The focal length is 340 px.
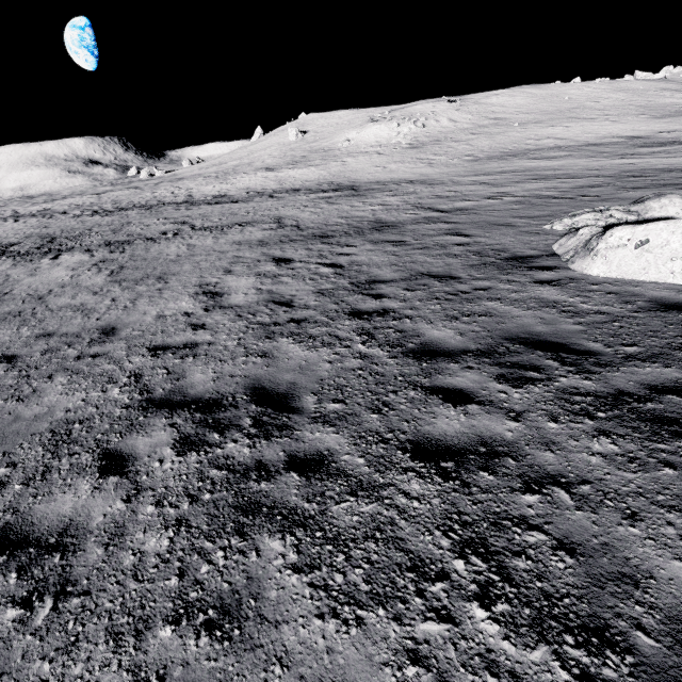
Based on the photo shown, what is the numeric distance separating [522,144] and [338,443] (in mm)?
43539

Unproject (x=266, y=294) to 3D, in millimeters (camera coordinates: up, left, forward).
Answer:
(1236, 1975, 9094)

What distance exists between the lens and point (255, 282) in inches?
396

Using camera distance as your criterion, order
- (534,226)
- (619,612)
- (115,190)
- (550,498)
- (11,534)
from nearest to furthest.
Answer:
(619,612) < (550,498) < (11,534) < (534,226) < (115,190)

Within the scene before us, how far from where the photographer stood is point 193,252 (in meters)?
14.6

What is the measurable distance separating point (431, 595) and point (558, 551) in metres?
0.97

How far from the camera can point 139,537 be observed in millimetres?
3023

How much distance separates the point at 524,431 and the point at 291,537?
8.24ft

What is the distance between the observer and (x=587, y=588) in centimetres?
218

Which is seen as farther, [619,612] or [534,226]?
[534,226]

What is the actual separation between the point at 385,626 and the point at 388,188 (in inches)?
1069

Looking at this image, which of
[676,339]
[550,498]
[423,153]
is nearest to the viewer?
[550,498]

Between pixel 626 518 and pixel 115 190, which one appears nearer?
pixel 626 518

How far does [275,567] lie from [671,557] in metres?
2.74

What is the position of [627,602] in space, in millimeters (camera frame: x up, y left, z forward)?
(-1602, -1752, 2088)

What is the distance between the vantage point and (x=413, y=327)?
624 centimetres

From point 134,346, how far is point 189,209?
25138mm

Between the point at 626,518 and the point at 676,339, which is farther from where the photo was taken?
the point at 676,339

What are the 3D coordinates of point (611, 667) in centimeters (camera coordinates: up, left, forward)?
(-176, -146, 184)

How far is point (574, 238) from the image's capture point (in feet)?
28.6

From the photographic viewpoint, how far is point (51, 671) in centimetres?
220

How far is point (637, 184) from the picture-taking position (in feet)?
53.4

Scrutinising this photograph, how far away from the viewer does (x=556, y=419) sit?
11.9 feet
